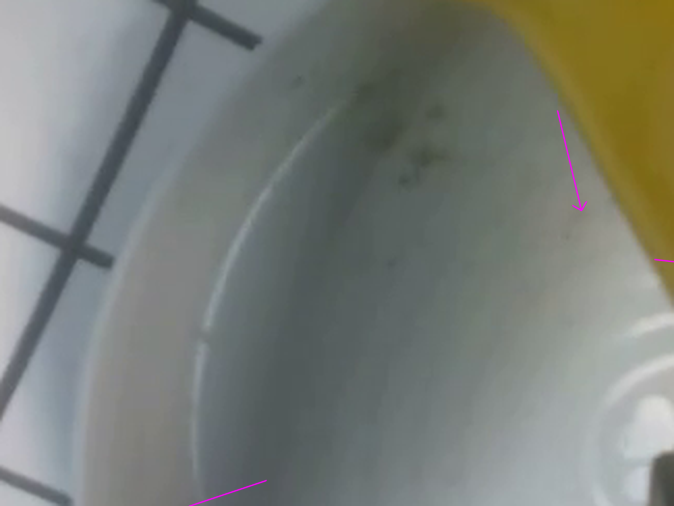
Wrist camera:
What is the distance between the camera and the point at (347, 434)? 20.0 centimetres
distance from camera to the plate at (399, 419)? 19.9 centimetres
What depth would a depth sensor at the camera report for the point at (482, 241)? 19.2 centimetres
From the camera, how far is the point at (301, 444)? 20.0 centimetres
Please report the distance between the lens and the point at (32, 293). 19.5 centimetres
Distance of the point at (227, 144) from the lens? 18.2 centimetres
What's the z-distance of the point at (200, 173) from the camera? 18.2 centimetres
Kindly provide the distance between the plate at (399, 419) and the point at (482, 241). 3.2 centimetres
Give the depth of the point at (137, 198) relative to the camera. 19.1 centimetres
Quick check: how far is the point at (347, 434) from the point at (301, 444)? 0.7 centimetres
